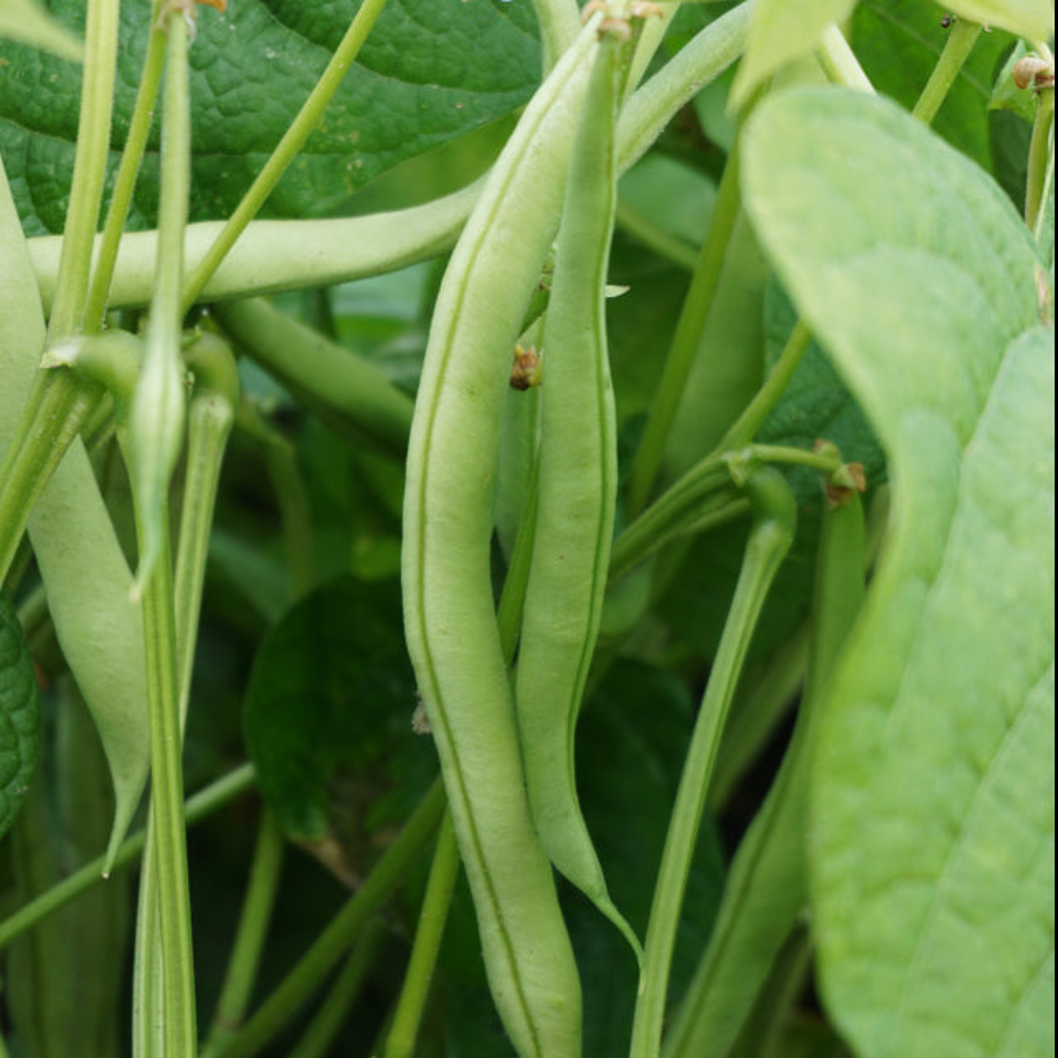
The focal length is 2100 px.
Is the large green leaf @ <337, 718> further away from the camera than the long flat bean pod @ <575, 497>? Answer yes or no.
Yes
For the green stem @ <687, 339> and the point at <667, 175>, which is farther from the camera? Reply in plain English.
I think the point at <667, 175>.
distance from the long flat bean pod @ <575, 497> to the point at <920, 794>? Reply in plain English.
It's about 0.067 m.
